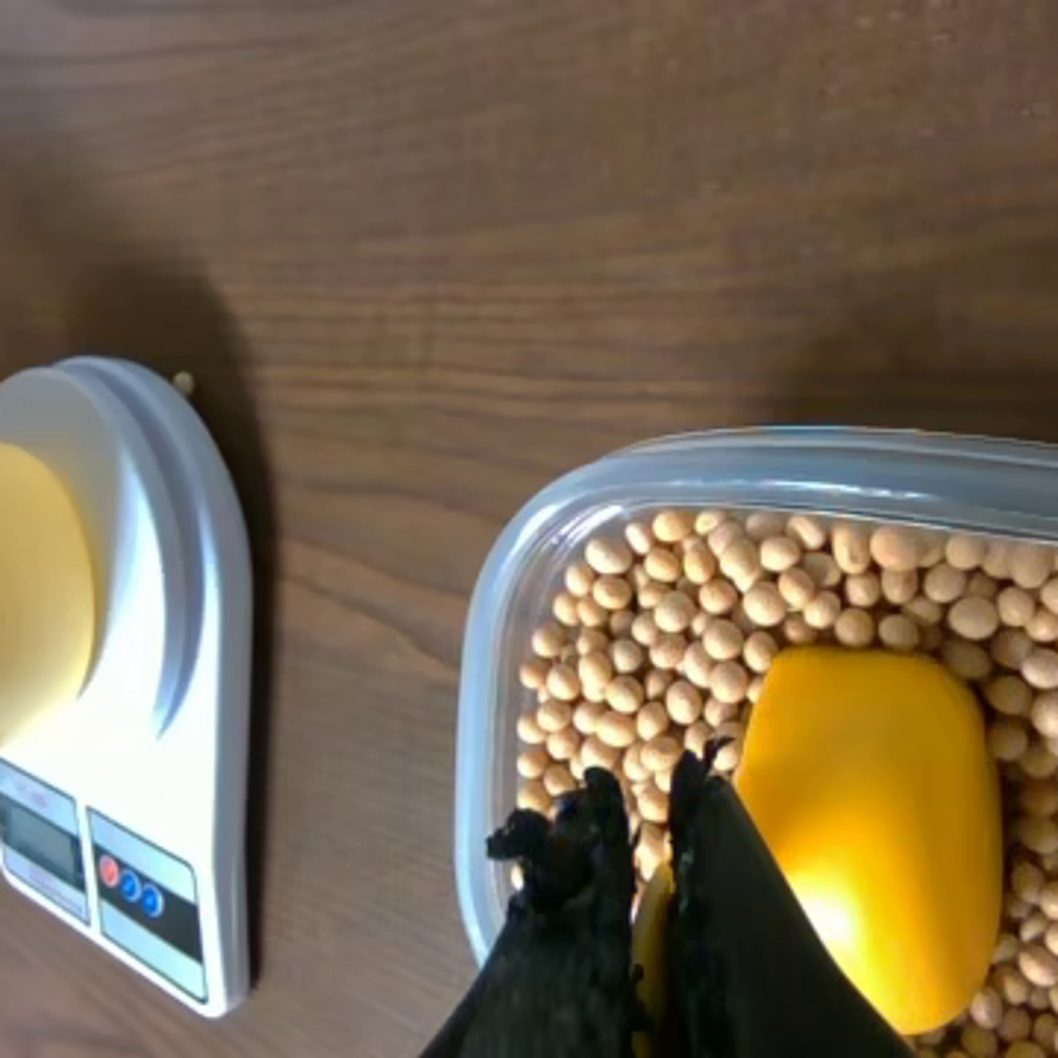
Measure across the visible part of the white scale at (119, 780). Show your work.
Real size: about 22.1 cm
Edge pixels: (105, 358), (130, 966)
Size in pixels = sqrt((130 - 105)^2 + (966 - 358)^2) = 609 px
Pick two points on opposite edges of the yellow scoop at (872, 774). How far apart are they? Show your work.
Real size: about 5.6 cm
Edge pixels: (801, 650), (985, 971)
Size in pixels = sqrt((985 - 801)^2 + (971 - 650)^2) = 370 px
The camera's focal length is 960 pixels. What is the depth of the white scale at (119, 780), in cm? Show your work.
Distance from the camera = focal length * real size / size in pixels = 960 * 22.1 / 609 = 34.8 cm
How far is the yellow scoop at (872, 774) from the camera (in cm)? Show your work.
Distance from the camera = focal length * real size / size in pixels = 960 * 5.6 / 370 = 14.5 cm
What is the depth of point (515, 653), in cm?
17.4
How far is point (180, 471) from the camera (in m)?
0.30
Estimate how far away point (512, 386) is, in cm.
25.8
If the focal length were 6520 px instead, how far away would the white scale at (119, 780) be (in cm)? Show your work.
Distance from the camera = focal length * real size / size in pixels = 6520 * 22.1 / 609 = 236.6 cm
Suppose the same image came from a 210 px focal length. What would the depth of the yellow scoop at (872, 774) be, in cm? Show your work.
Distance from the camera = focal length * real size / size in pixels = 210 * 5.6 / 370 = 3.2 cm
